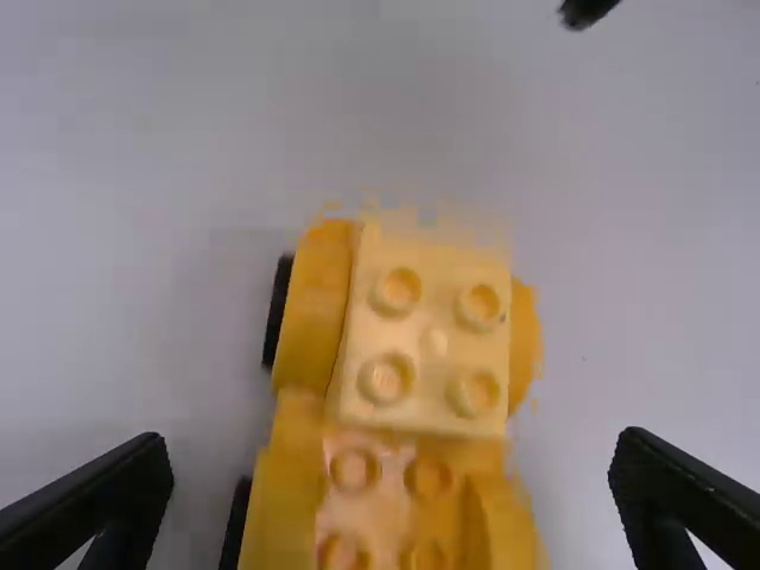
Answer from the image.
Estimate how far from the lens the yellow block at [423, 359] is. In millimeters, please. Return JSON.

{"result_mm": 84}

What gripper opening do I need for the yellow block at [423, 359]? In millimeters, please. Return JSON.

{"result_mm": 31}

